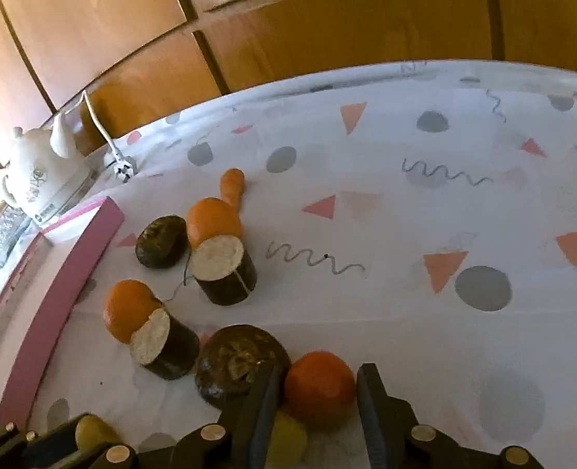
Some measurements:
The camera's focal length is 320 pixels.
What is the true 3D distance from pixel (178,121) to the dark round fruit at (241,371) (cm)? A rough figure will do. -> Roughly 43 centimeters in a straight line.
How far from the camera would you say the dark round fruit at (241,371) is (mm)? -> Close to 122 millimeters.
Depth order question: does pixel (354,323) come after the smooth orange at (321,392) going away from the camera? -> Yes.
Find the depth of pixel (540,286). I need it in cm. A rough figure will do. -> Somewhere near 12 centimeters.
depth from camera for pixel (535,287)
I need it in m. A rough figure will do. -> It's roughly 0.12 meters from the lens.
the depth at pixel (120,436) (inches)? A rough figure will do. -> That's 5 inches.
